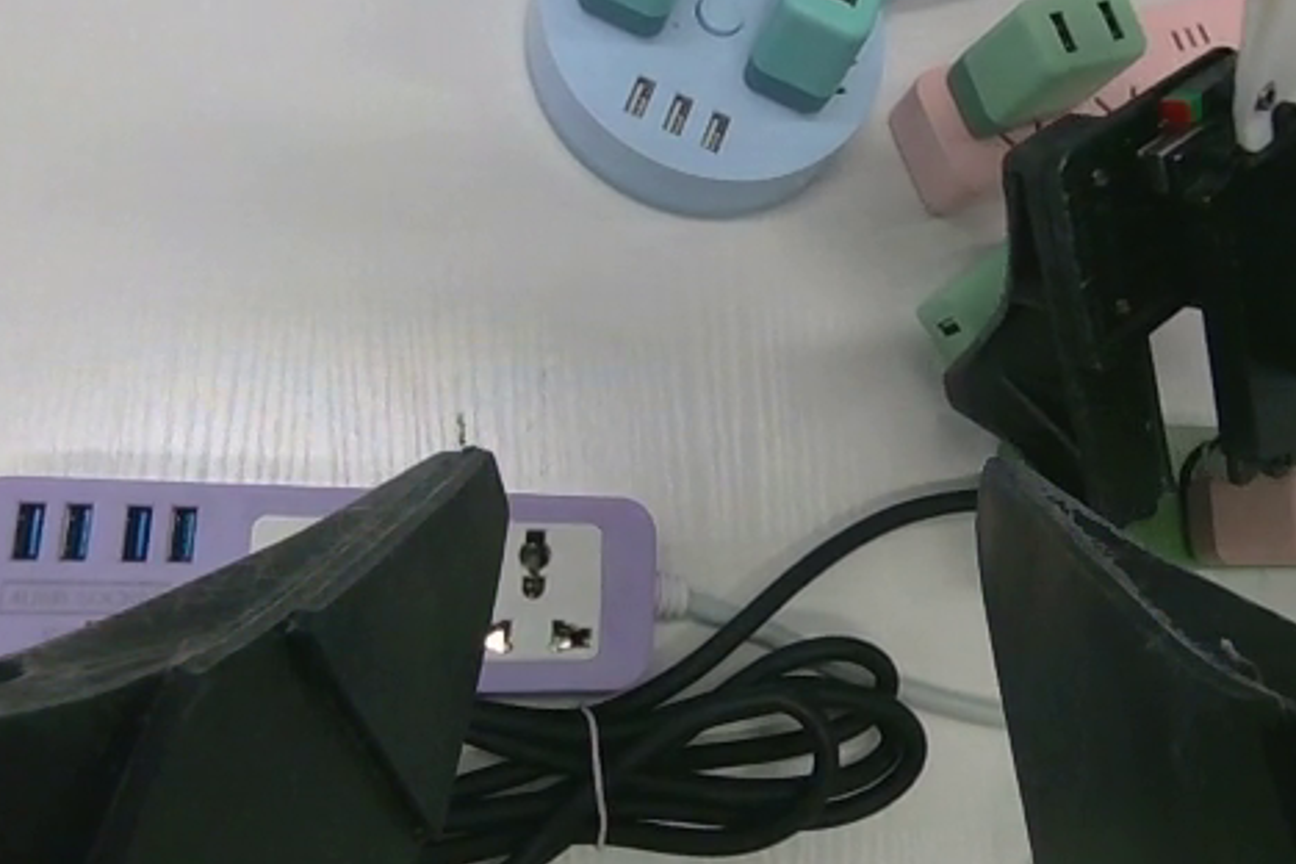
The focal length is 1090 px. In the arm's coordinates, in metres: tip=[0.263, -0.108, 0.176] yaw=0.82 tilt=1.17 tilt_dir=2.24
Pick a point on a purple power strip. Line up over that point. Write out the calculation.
Purple power strip: pixel (48, 552)
Spot straight below the gripper: (586, 545)
Offset right in the picture ~ -0.120 m
Offset up in the picture ~ -0.006 m
Picture right, in the arm's axes = (cos(yaw), sin(yaw)) = (cos(0.82), sin(0.82)) = (0.682, 0.731)
Picture up, in the arm's axes = (-sin(yaw), cos(yaw)) = (-0.731, 0.682)
Move = offset right * picture right + offset up * picture up = -0.120 * (0.682, 0.731) + (-0.006) * (-0.731, 0.682) = (-0.077, -0.092) m
Goal = tip + move = (0.263, -0.108) + (-0.077, -0.092) = (0.186, -0.200) m
Length of the move = sqrt((-0.077)**2 + (-0.092)**2) = 0.120 m
Lined up to begin with (within 0.02 m)? 0.120 >= 0.02, so no
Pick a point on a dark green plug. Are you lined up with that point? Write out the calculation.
Dark green plug: pixel (1064, 45)
Spot straight below the gripper: (586, 545)
Offset right in the picture ~ 0.124 m
Offset up in the picture ~ 0.142 m
Picture right, in the arm's axes = (cos(yaw), sin(yaw)) = (cos(0.82), sin(0.82)) = (0.682, 0.731)
Picture up, in the arm's axes = (-sin(yaw), cos(yaw)) = (-0.731, 0.682)
Move = offset right * picture right + offset up * picture up = 0.124 * (0.682, 0.731) + 0.142 * (-0.731, 0.682) = (-0.019, 0.187) m
Goal = tip + move = (0.263, -0.108) + (-0.019, 0.187) = (0.244, 0.079) m
Length of the move = sqrt((-0.019)**2 + 0.187**2) = 0.188 m
Lined up (within 0.02 m)? 0.188 >= 0.02, so no
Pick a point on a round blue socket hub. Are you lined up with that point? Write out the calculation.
Round blue socket hub: pixel (657, 114)
Spot straight below the gripper: (586, 545)
Offset right in the picture ~ 0.015 m
Offset up in the picture ~ 0.122 m
Picture right, in the arm's axes = (cos(yaw), sin(yaw)) = (cos(0.82), sin(0.82)) = (0.682, 0.731)
Picture up, in the arm's axes = (-sin(yaw), cos(yaw)) = (-0.731, 0.682)
Move = offset right * picture right + offset up * picture up = 0.015 * (0.682, 0.731) + 0.122 * (-0.731, 0.682) = (-0.079, 0.094) m
Goal = tip + move = (0.263, -0.108) + (-0.079, 0.094) = (0.184, -0.014) m
Length of the move = sqrt((-0.079)**2 + 0.094**2) = 0.123 m
Lined up (within 0.02 m)? 0.123 >= 0.02, so no
